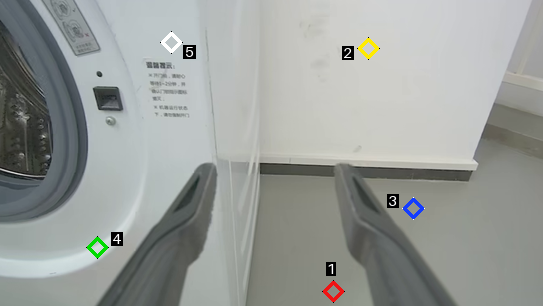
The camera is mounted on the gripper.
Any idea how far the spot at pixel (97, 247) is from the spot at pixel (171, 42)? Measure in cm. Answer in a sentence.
The straight-line distance between the spot at pixel (97, 247) and the spot at pixel (171, 42) is 28.5 cm.
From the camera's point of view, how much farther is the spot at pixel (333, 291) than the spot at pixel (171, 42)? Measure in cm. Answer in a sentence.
The camera's distance to the spot at pixel (333, 291) is greater than its distance to the spot at pixel (171, 42) by 42.0 cm.
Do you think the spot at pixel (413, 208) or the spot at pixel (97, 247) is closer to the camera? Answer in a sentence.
Of the spot at pixel (413, 208) and the spot at pixel (97, 247), nearest the camera position is the spot at pixel (97, 247).
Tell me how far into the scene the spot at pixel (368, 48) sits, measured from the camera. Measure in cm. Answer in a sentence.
Relative to the camera, the spot at pixel (368, 48) sits at a depth of 80.6 cm.
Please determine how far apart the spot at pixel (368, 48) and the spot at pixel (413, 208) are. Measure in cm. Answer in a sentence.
The spot at pixel (368, 48) and the spot at pixel (413, 208) sit about 47.7 cm from each other.
